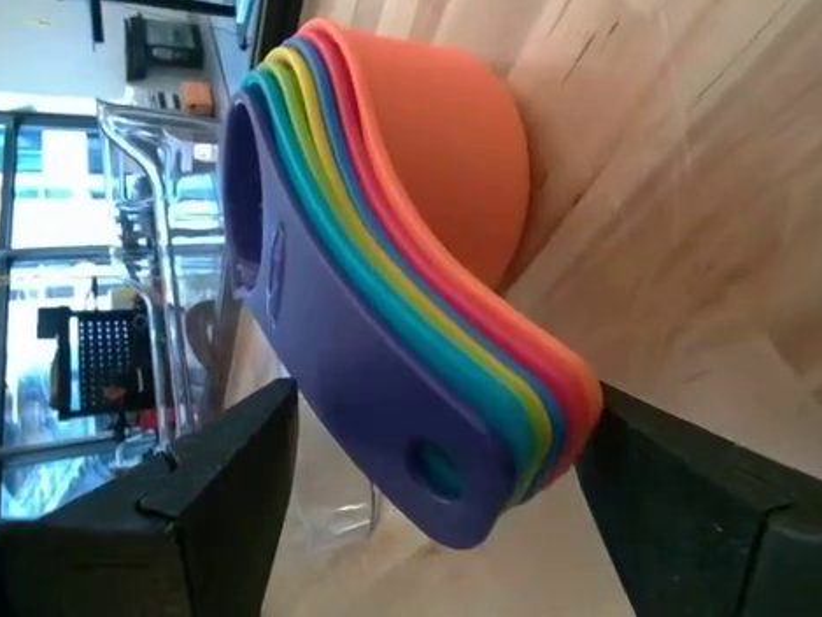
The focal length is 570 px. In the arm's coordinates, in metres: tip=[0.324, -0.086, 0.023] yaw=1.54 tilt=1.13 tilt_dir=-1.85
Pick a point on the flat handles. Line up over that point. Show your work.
Flat handles: at (461, 444)
Spot straight below the gripper: (439, 399)
Gap right in the image ≈ 0.027 m
Gap up in the image ≈ 0.003 m
Image right, in the arm's axes = (cos(yaw), sin(yaw)) = (cos(1.54), sin(1.54)) = (0.031, 1.000)
Image up, in the arm's axes = (-sin(yaw), cos(yaw)) = (-1.000, 0.031)
Move = gap right * image right + gap up * image up = 0.027 * (0.031, 1.000) + 0.003 * (-1.000, 0.031) = (-0.002, 0.027) m
Goal = tip + move = (0.324, -0.086) + (-0.002, 0.027) = (0.322, -0.059) m
Distance to move = sqrt((-0.002)^2 + 0.027^2) = 0.027 m
Lined up before the move (within 0.02 m)? 0.027 >= 0.02, so no
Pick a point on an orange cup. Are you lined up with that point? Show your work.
Orange cup: at (446, 144)
Spot straight below the gripper: (439, 399)
Gap right in the image ≈ -0.017 m
Gap up in the image ≈ 0.051 m
Image right, in the arm's axes = (cos(yaw), sin(yaw)) = (cos(1.54), sin(1.54)) = (0.031, 1.000)
Image up, in the arm's axes = (-sin(yaw), cos(yaw)) = (-1.000, 0.031)
Move = gap right * image right + gap up * image up = -0.017 * (0.031, 1.000) + 0.051 * (-1.000, 0.031) = (-0.052, -0.015) m
Goal = tip + move = (0.324, -0.086) + (-0.052, -0.015) = (0.272, -0.101) m
Distance to move = sqrt((-0.052)^2 + (-0.015)^2) = 0.054 m
Lined up (within 0.02 m)? 0.054 >= 0.02, so no
